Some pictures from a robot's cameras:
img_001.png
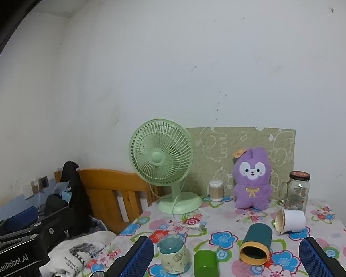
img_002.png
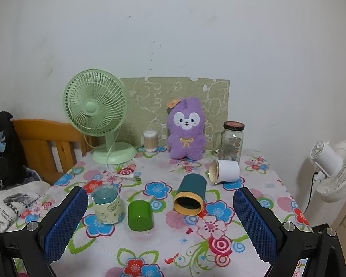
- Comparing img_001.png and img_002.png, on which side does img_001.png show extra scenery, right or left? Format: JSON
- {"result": "left"}
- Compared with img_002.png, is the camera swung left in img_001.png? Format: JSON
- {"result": "yes"}
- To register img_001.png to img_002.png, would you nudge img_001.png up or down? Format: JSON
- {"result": "up"}
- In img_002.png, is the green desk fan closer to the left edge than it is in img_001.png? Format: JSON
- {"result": "yes"}
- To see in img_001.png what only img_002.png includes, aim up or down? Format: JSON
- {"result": "down"}
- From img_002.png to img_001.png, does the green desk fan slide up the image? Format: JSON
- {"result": "no"}
